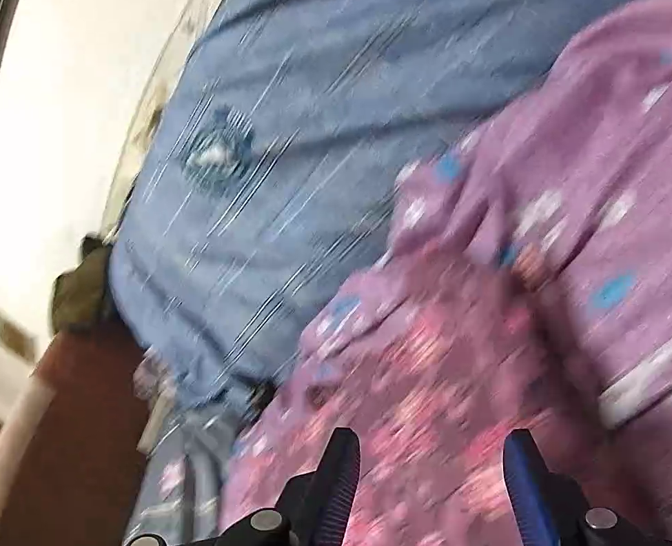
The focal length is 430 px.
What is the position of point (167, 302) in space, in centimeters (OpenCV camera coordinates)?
(-31.5, 4.7, 74.0)

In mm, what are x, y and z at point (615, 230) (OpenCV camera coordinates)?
(149, -27, 194)

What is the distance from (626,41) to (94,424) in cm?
107.7

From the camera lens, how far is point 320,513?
7.9 cm

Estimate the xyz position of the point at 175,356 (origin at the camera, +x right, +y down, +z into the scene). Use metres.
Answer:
(-0.319, 0.151, 0.777)

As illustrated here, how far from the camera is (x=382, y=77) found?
423mm

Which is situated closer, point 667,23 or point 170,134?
point 667,23

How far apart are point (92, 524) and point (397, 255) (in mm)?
808

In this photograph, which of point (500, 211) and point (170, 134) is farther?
point (170, 134)

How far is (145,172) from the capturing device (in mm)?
684

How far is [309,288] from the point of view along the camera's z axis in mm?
572

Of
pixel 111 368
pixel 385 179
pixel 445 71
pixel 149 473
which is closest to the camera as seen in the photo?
pixel 445 71

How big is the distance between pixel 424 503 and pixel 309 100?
43.8 cm

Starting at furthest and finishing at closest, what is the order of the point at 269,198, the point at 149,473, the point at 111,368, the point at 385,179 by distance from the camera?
the point at 111,368
the point at 149,473
the point at 269,198
the point at 385,179

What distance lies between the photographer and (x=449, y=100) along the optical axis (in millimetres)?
398

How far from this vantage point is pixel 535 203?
0.278 meters

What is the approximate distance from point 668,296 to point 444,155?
10.96 inches

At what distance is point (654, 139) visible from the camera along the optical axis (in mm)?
194

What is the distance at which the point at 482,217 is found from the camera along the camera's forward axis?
1.099 feet

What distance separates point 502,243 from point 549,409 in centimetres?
16.2

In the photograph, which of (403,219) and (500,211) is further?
(403,219)

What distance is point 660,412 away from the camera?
11.8 cm

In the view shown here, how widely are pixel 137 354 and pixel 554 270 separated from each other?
3.244 feet
